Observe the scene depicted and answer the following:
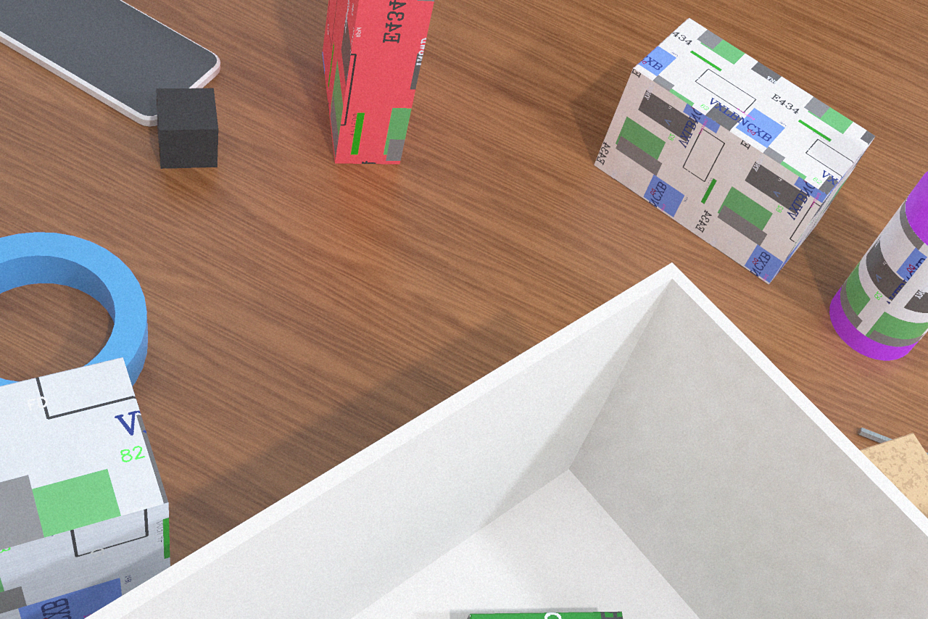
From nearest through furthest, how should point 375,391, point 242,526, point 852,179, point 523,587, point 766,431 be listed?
point 242,526 < point 766,431 < point 523,587 < point 375,391 < point 852,179

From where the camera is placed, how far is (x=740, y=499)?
1.717ft

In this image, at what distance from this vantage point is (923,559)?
0.451 meters

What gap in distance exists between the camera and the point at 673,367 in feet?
1.704

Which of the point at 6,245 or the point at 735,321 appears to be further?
the point at 735,321

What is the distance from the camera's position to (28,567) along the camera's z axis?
16.14 inches

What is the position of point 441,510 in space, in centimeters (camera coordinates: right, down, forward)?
(-1.0, 8.7, 52.4)

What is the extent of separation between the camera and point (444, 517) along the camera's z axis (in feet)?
1.757

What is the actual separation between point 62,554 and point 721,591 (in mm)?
304

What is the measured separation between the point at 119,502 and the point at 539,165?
0.411 meters

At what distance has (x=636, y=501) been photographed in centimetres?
59.0

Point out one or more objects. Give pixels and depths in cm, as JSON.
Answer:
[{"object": "block", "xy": [187, 127], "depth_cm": 67.4}]

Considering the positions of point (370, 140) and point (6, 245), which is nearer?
point (6, 245)

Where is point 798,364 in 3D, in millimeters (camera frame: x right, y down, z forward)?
(194, 32, 699)

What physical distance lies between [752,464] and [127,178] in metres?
0.387

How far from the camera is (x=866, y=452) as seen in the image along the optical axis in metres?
0.597

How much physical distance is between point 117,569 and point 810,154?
43.9 cm

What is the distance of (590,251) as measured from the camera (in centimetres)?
71.9
